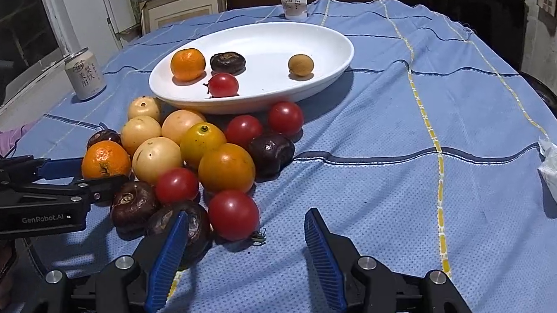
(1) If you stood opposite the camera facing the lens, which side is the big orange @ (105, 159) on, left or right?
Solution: Right.
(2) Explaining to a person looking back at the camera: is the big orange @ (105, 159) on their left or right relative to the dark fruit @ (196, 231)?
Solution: Right.
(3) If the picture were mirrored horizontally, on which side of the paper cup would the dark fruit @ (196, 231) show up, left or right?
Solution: Right.
